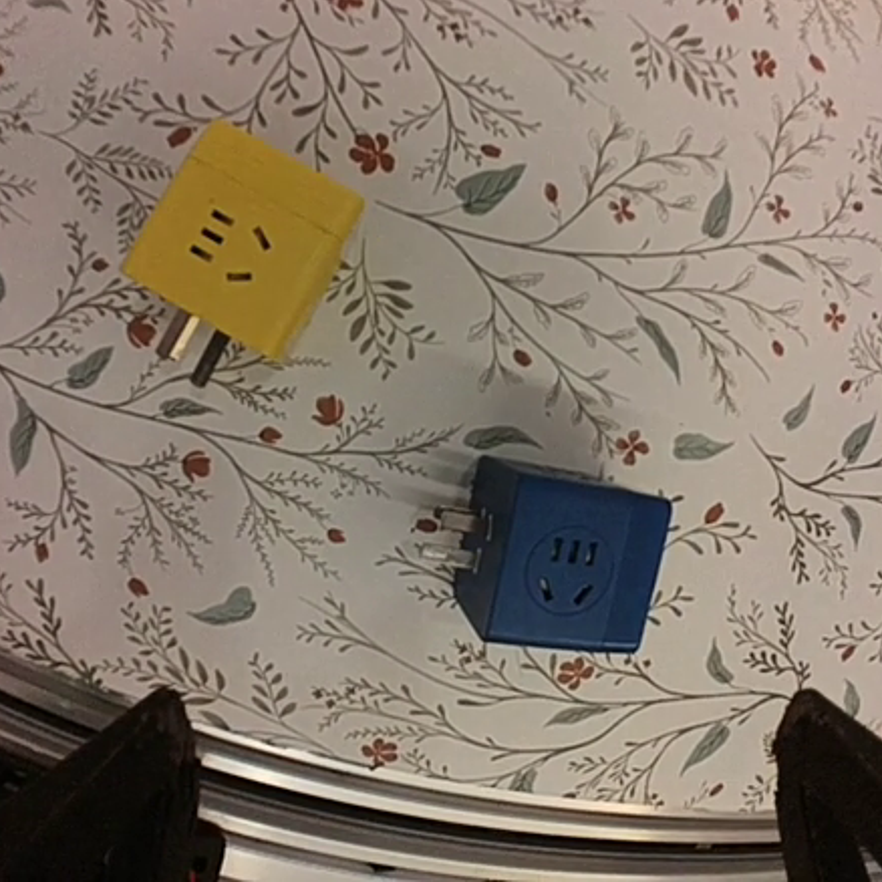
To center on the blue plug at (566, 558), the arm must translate right.
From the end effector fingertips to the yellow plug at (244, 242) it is 16 cm.
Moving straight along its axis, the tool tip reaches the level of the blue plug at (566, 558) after 12 cm.
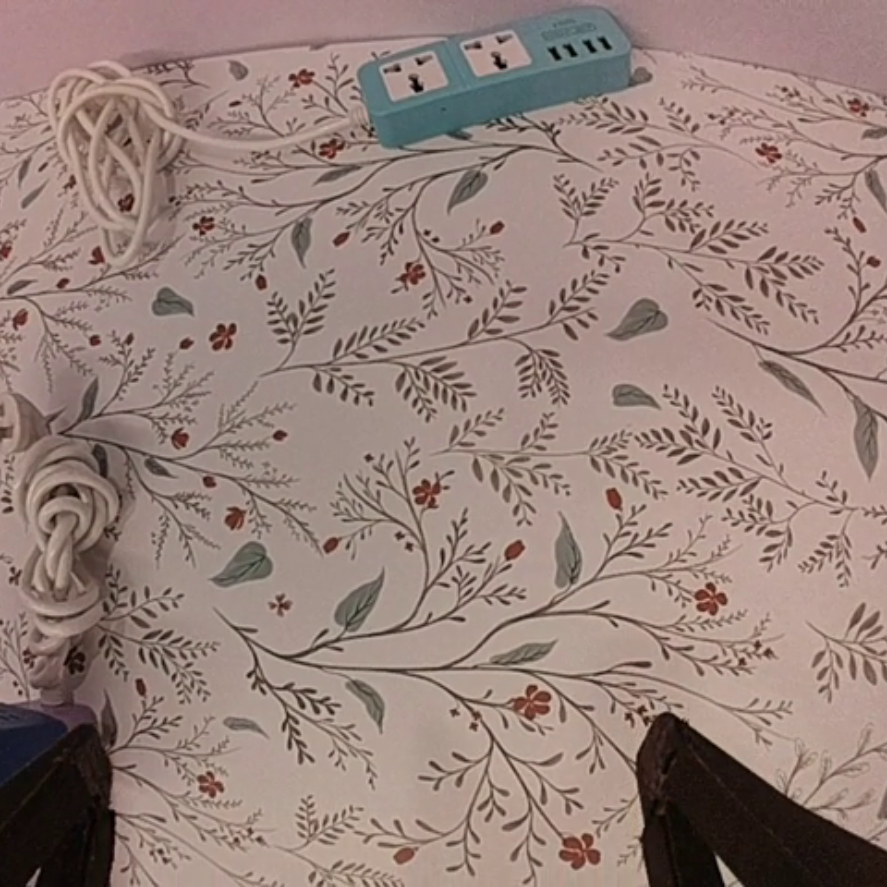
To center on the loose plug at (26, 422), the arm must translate left.
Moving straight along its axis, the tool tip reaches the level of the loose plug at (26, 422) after 23 cm.
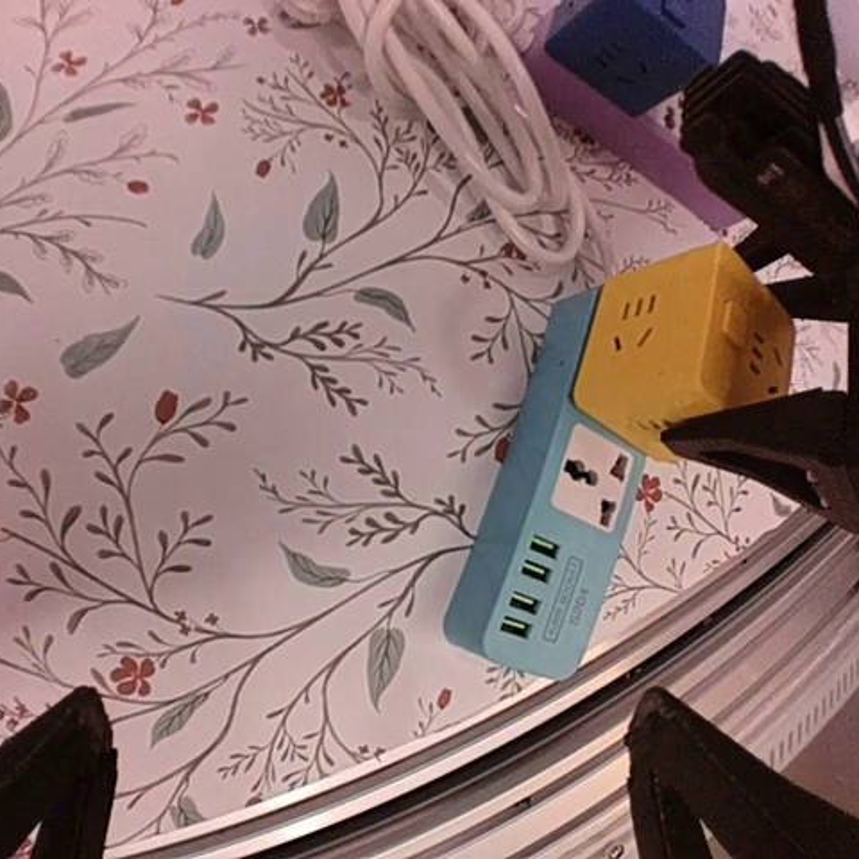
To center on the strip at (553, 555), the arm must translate right.
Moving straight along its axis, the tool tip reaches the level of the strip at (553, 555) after 11 cm.
